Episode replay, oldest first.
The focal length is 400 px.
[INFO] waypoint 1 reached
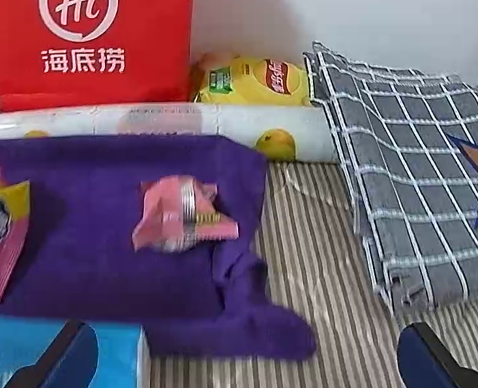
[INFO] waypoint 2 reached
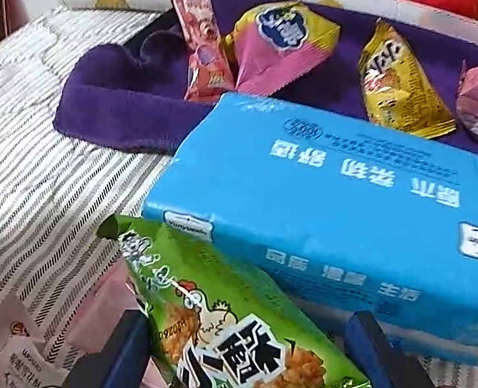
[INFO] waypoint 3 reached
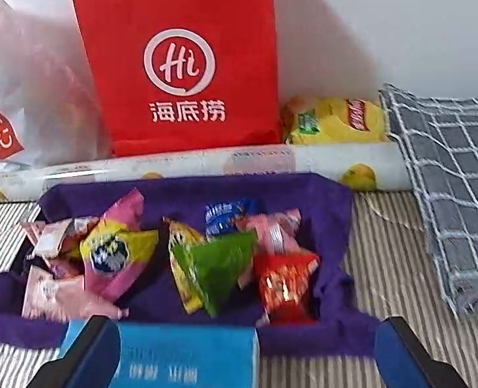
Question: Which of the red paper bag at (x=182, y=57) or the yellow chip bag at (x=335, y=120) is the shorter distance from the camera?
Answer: red paper bag

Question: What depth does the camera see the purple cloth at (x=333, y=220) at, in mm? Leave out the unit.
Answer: 404

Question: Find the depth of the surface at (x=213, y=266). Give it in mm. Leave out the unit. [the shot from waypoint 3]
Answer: 303

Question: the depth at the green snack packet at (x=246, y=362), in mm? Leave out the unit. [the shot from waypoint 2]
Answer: 90

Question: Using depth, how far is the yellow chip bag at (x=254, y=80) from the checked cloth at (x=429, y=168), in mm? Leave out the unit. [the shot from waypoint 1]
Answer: 226

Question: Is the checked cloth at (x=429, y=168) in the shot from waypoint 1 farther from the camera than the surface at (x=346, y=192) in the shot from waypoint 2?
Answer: yes

